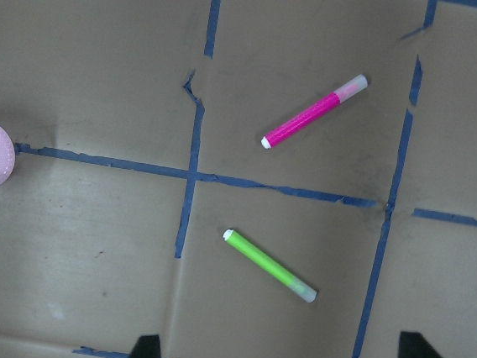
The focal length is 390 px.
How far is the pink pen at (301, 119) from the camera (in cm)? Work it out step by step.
Actual span ≈ 13.5 cm
Edges: (263, 144), (365, 79)
Span in the image = √((365 − 263)² + (144 − 79)²) = 121 px
Depth = focal length × actual span ÷ span in the image = 390 × 13.5 ÷ 121 = 43.5 cm
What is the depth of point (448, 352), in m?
0.486
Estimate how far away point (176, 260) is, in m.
0.469
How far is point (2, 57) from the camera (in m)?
0.434
